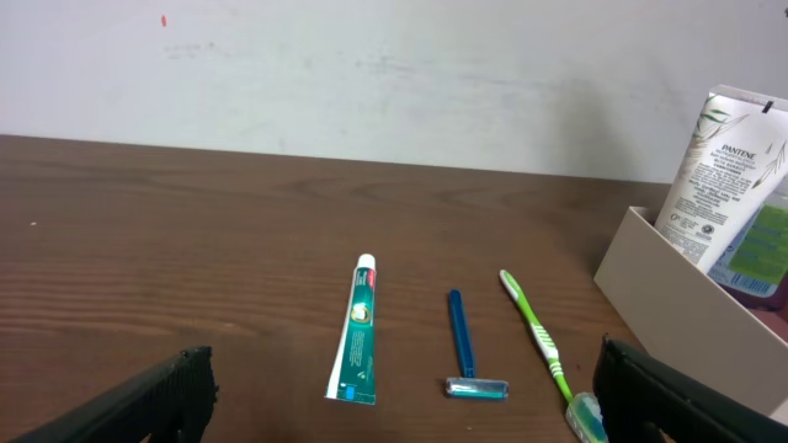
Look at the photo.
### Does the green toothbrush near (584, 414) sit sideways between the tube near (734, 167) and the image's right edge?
no

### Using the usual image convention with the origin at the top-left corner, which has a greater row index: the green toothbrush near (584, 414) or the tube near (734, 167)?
the green toothbrush

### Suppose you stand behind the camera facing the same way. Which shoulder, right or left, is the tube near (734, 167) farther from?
left

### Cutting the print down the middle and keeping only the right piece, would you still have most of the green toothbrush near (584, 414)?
yes

